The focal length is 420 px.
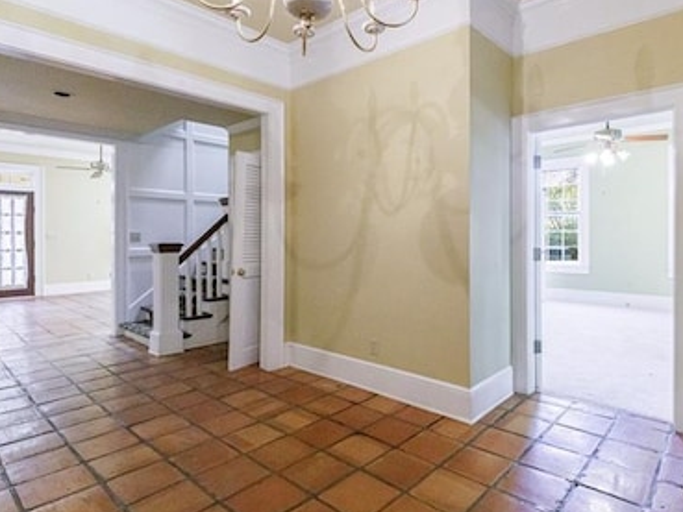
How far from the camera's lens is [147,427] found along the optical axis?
2852 millimetres

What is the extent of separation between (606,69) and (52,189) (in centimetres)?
973

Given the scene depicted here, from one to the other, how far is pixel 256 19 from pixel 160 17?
2.21ft

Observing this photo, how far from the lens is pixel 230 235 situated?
4.09 m

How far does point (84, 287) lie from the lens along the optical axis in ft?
30.9

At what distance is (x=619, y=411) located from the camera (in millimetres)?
2701

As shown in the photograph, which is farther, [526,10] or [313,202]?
[313,202]

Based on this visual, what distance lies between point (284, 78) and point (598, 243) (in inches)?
241

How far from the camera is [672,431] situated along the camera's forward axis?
2.38 metres

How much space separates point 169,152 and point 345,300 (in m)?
4.05

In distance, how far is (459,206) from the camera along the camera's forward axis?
265cm

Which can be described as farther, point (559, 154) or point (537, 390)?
point (559, 154)

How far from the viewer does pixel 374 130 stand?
10.3 feet

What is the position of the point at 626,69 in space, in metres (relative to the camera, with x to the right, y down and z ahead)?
(1.84, -1.20, 2.44)

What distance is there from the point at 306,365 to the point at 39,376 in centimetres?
225

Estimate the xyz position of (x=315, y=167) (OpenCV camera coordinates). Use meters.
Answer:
(-0.19, -0.78, 3.64)

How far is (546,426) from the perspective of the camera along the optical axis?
8.42ft

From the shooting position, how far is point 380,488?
2048 millimetres

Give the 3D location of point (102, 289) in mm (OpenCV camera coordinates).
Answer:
(-4923, 653, 9630)

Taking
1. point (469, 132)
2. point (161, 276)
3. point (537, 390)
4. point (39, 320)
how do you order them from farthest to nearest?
1. point (39, 320)
2. point (161, 276)
3. point (537, 390)
4. point (469, 132)

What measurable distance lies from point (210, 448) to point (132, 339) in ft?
10.3

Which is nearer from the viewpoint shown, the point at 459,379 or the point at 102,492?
the point at 102,492

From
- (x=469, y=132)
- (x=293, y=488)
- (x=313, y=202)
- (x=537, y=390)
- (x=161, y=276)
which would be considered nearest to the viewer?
(x=293, y=488)
